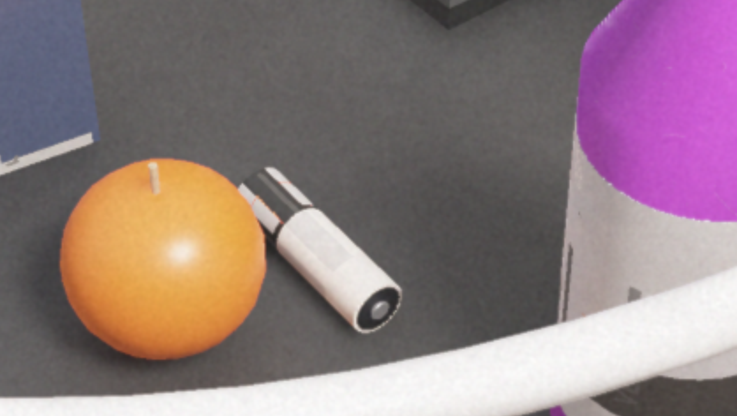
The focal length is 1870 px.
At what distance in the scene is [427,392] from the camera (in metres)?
0.302

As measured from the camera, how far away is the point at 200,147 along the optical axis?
0.637 meters

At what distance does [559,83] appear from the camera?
2.164 ft

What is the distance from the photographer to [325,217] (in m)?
0.590

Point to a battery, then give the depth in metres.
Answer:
(321,251), 0.577 metres

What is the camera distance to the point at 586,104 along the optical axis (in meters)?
0.459

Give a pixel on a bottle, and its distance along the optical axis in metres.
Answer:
(702,170), 0.439 metres

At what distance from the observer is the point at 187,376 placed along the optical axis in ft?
1.852

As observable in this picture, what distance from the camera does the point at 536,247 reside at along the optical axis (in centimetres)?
60.2
